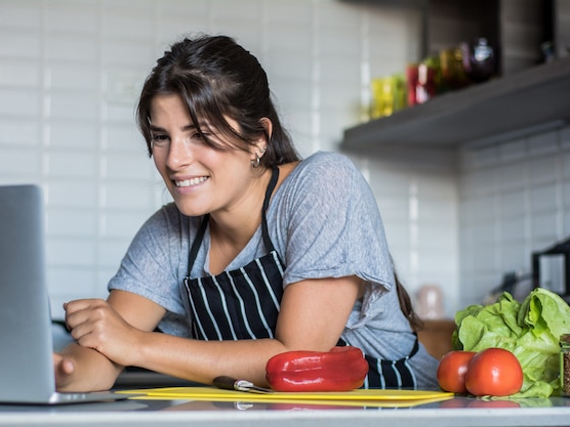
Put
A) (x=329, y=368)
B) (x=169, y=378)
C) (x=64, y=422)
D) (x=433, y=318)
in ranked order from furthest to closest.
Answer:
(x=433, y=318)
(x=169, y=378)
(x=329, y=368)
(x=64, y=422)

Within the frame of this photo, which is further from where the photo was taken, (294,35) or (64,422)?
(294,35)

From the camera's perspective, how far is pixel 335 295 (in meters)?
1.51

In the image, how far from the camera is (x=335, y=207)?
5.15 ft

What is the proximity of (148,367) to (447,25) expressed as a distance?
265 cm

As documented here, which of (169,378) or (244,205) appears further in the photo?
(169,378)

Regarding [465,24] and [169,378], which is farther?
[465,24]

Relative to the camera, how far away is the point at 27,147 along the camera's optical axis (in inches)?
136

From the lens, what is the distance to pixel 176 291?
177 cm

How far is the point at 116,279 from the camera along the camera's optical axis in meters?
1.75

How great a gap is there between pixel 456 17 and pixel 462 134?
1.66ft

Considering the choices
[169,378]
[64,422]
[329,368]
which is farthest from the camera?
[169,378]

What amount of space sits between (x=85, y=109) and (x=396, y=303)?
2100 mm

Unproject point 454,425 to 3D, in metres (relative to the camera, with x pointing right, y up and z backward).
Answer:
(0.18, -0.22, -0.98)

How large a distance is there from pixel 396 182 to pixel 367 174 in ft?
0.45

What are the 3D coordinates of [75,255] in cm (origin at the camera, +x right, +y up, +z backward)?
(-76, -15, -345)

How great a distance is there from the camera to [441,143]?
381 cm

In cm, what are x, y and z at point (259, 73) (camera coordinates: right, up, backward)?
(-4, 25, -169)

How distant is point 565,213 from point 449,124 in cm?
50

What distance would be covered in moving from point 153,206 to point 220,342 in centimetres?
216

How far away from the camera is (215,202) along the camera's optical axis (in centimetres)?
161

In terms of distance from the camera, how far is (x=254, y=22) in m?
3.68

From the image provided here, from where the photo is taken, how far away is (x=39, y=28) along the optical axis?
3467 millimetres
